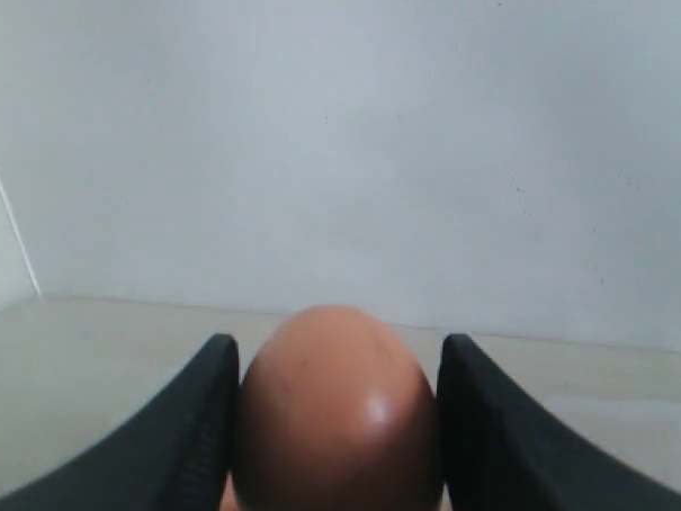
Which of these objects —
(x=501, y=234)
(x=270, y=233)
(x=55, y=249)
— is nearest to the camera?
(x=501, y=234)

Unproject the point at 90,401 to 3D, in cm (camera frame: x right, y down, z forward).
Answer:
(-19.0, 11.0, 43.3)

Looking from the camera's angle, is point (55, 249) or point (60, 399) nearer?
point (60, 399)

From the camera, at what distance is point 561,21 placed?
12.35 inches

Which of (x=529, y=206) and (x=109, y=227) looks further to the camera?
(x=109, y=227)

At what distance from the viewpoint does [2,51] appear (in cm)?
55.9

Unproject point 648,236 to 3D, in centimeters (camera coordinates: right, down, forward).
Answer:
(18.9, -1.2, 34.2)

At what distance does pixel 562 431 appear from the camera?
8.2 centimetres

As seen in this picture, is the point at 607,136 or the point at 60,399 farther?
the point at 60,399

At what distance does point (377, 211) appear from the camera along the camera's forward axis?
426 mm

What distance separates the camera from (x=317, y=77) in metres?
0.402

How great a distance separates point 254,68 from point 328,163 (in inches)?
3.66

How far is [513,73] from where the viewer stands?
33.8 cm

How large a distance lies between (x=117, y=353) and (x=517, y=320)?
1.130 ft

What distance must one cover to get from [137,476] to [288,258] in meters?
0.421

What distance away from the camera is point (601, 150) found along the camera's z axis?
333mm

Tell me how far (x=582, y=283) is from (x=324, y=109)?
8.60 inches

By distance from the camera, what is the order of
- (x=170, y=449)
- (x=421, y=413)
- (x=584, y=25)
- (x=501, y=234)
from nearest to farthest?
1. (x=170, y=449)
2. (x=421, y=413)
3. (x=584, y=25)
4. (x=501, y=234)

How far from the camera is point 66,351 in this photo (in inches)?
21.03

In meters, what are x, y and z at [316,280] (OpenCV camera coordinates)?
(-0.021, 0.022, 0.486)

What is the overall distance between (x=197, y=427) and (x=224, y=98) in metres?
0.400

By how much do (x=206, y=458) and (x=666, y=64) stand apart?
12.48 inches

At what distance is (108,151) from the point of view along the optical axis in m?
0.546
